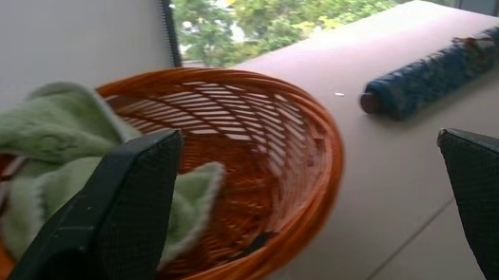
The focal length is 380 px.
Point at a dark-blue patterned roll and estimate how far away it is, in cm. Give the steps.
Location: (447, 66)
Edge pixels: (440, 49), (459, 87)
Size in the image = sqrt((459 - 440)^2 + (87 - 49)^2) = 42 px
Real size ≈ 6.1 cm
Depth = focal length * real size / size in the image = 380 * 6.1 / 42 = 55.2 cm
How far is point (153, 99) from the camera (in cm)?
37.9
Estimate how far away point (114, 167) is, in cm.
7.2
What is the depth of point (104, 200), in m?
0.064
